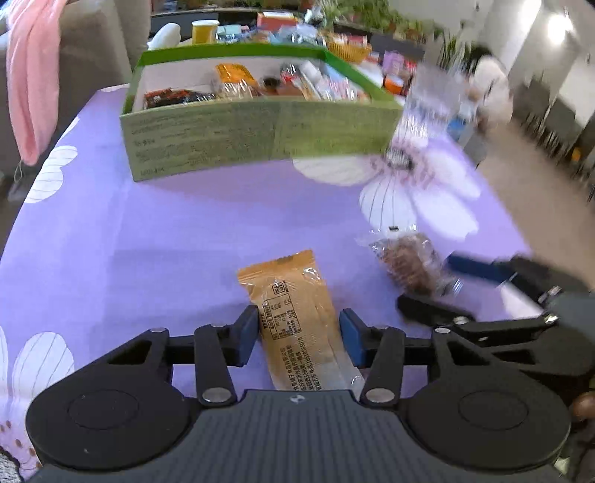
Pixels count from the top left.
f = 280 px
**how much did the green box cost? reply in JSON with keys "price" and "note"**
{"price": null, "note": "can't tell the price from a photo"}

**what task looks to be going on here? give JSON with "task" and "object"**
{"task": "grasping or placing a packet on the table", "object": "orange-brown packet with dark print"}

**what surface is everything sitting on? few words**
table with purple floral cloth

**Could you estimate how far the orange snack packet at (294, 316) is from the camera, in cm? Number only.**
14.8

